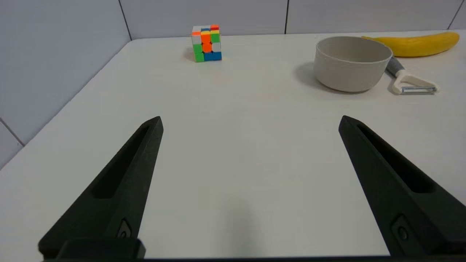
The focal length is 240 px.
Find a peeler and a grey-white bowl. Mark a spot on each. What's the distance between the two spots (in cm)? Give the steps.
Peeler: at (424, 87), depth: about 37.0 cm
Grey-white bowl: at (353, 76), depth: about 35.3 cm
Offset in the image plane: about 12.3 cm
Depth offset = 37.0 - 35.3 = 1.7 cm
Straight-line distance = sqrt(offset in the image plane^2 + depth offset^2) = sqrt(12.3^2 + 1.7^2) = 12.4 cm
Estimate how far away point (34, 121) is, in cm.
32.7
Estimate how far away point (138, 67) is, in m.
0.483
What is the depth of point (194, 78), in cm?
43.6
